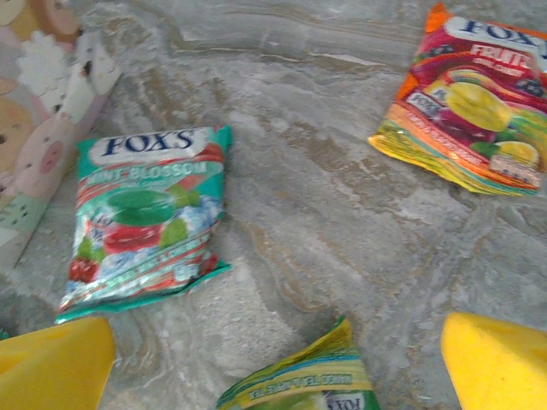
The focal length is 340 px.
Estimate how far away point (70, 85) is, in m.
0.27
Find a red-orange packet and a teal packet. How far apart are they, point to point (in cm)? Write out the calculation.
Red-orange packet: at (470, 111), depth ≈ 25.6 cm
Teal packet: at (145, 218), depth ≈ 24.8 cm
Offset in the image plane ≈ 26.1 cm
Depth offset = 25.6 − 24.8 = 0.8 cm
Distance = √(offset in the image plane² + depth offset²) = √(26.1² + 0.8²) = 26.1 cm
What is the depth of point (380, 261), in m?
0.26
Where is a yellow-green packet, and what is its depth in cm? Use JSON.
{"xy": [299, 389], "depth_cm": 21.1}
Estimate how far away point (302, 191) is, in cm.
28.4
